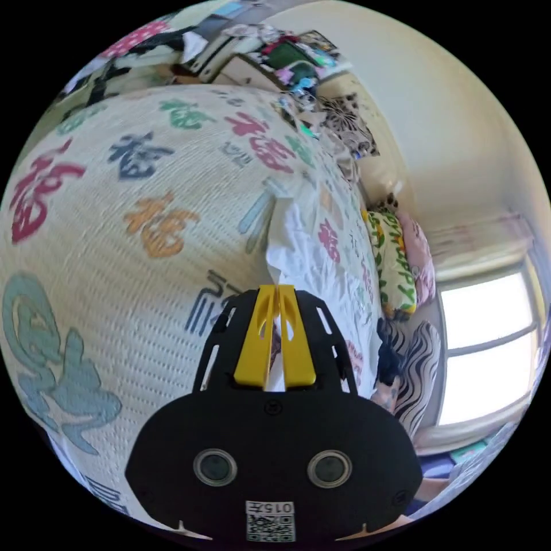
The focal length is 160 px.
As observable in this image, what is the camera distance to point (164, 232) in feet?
0.459

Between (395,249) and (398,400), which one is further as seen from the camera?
(395,249)

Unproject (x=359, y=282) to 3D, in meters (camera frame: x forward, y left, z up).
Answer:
(0.619, -0.332, -0.005)

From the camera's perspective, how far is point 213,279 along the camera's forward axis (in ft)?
0.577

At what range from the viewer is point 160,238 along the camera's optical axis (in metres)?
0.137

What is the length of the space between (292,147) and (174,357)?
65.6 cm

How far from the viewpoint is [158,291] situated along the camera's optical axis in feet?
0.427

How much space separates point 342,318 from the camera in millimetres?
428

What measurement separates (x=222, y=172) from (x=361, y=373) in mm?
722

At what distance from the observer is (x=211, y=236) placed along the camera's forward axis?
7.15 inches

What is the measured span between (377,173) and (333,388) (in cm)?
222.4

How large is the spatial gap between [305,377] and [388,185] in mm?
2309

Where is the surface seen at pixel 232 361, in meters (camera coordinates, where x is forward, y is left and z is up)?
(0.066, 0.021, -0.036)

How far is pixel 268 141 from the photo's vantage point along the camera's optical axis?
1.147ft

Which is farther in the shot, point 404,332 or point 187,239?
point 404,332

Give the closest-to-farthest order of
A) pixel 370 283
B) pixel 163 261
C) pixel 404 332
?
pixel 163 261 < pixel 370 283 < pixel 404 332

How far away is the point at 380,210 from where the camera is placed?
1.568 m

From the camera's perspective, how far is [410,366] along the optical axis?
32.05 inches

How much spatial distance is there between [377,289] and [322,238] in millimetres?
860

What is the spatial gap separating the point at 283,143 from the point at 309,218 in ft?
0.975

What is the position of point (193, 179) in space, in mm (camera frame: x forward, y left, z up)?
(172, 115, 135)

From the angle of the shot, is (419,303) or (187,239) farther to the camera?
(419,303)

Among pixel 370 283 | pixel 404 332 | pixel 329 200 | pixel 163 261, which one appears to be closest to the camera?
pixel 163 261
